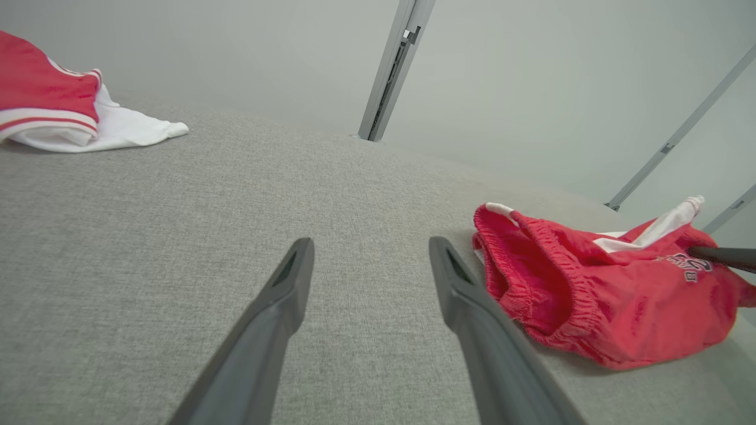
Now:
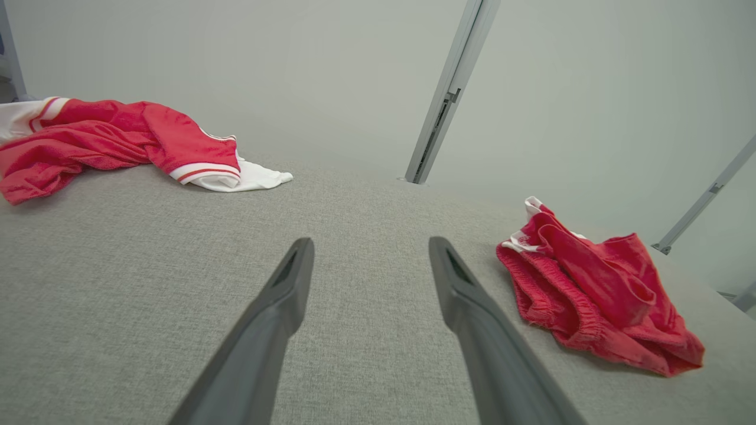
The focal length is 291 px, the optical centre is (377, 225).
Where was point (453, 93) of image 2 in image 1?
[412, 32]
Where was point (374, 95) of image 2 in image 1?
[317, 30]
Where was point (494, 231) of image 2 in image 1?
[457, 199]
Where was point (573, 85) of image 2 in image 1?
[543, 29]
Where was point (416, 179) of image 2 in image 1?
[371, 136]
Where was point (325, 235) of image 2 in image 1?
[223, 215]
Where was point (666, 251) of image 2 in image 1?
[616, 209]
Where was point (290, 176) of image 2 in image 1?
[185, 128]
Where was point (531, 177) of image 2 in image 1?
[494, 135]
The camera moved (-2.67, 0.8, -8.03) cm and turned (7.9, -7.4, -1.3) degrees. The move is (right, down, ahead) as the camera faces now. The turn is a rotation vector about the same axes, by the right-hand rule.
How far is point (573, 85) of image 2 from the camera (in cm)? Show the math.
Match in image 1: (543, 29)
Lens distortion: small
Without the rotation = (543, 29) rotated by (-7.9, 7.4, 1.3) degrees = (585, 73)
Shift in x = 585 - 573 = 12 px
Pixels from centre = 585 - 377 = 208 px
Depth = (focal length * move right - pixels from centre * move ahead) / shift = (291 * (-2.67) - 208 * (-8.03)) / 12 = (-776.97 - (-1670.24)) / 12 = 893.27 / 12 = 74.4 cm
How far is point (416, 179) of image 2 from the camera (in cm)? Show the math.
Match in image 1: (371, 136)
Lens distortion: small
Without the rotation = (371, 136) rotated by (-7.9, 7.4, 1.3) degrees = (410, 178)
Shift in x = 410 - 416 = -6 px, too small to triangulate
Estimated depth ≈ 87.4 cm
